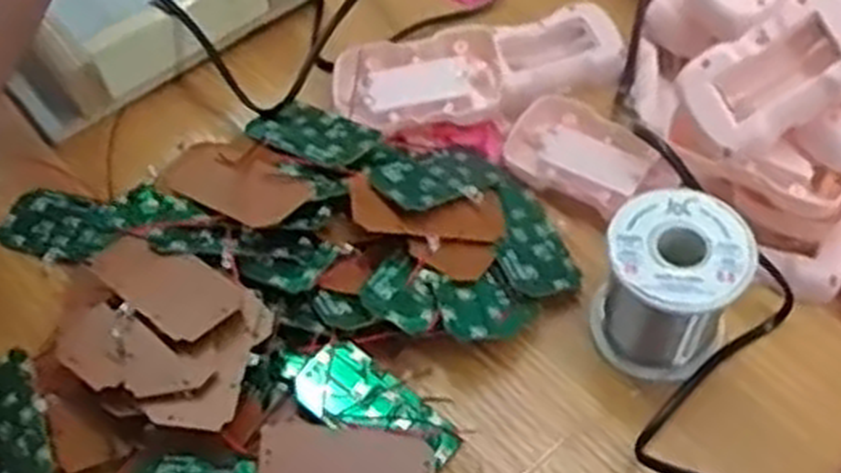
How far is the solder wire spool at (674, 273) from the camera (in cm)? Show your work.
Endpoints: (674, 188), (674, 381)
True span: about 8.6 cm
Apparent span = 381 - 188 = 193 px
Focal length: about 990 px
Distance = focal length * true span / apparent span = 990 * 8.6 / 193 = 44.1 cm
